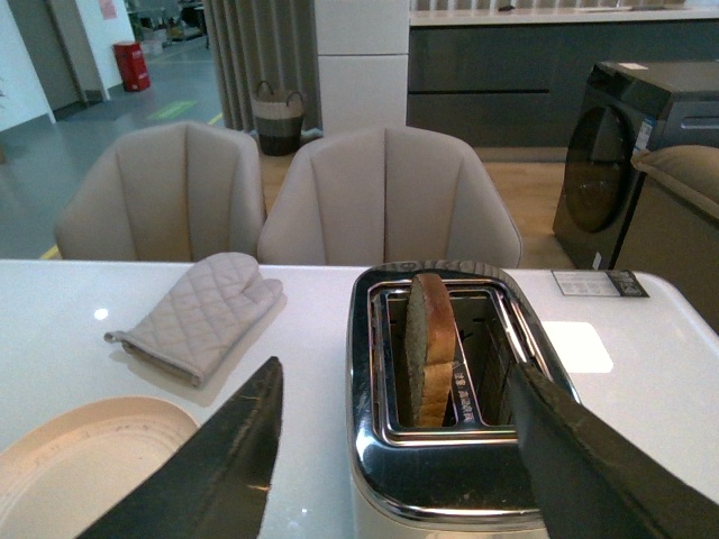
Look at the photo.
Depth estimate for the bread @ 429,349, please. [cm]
The camera is 29.8 centimeters from the bread @ 429,349.
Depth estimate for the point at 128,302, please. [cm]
The camera is 70.0 centimeters from the point at 128,302.
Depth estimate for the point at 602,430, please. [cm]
The camera is 7.6 centimeters from the point at 602,430.
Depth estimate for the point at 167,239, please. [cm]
The camera is 101.7 centimeters from the point at 167,239.
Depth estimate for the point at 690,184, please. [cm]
The camera is 129.0 centimeters from the point at 690,184.
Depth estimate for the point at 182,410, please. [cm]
The camera is 47.5 centimeters from the point at 182,410.
